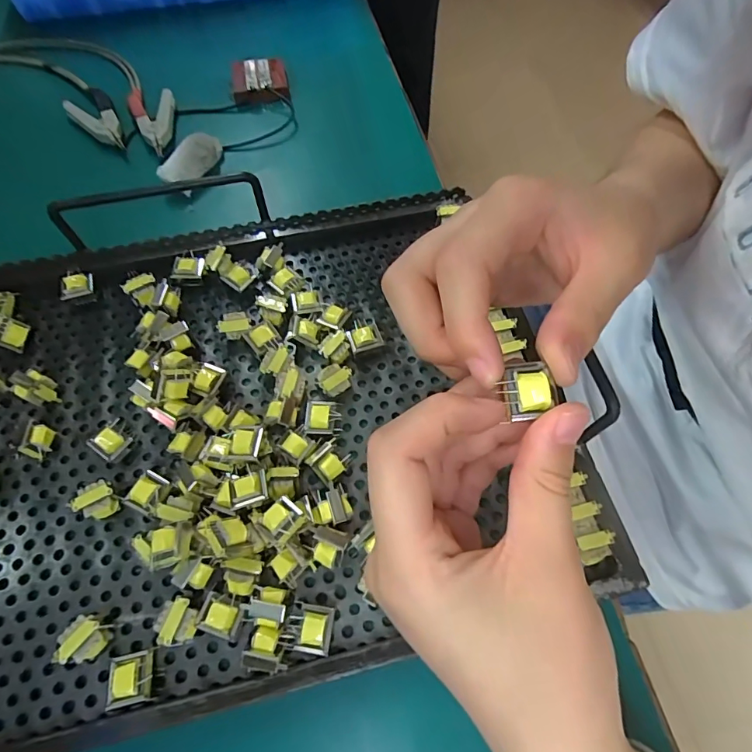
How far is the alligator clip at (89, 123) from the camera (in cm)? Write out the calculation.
Endpoints: (88, 87), (121, 150)
Physical size ~ 6.1 cm
Size in the image = sqrt((121 - 88)**2 + (150 - 87)**2) = 71 px
Focal length ~ 460 px
Depth = focal length * physical size / size in the image = 460 * 6.1 / 71 = 39.5 cm
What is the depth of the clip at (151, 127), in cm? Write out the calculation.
Endpoints: (162, 89), (162, 158)
Physical size ~ 6.0 cm
Size in the image = 158 - 89 = 69 px
Depth = focal length * physical size / size in the image = 460 * 6.0 / 69 = 40.0 cm
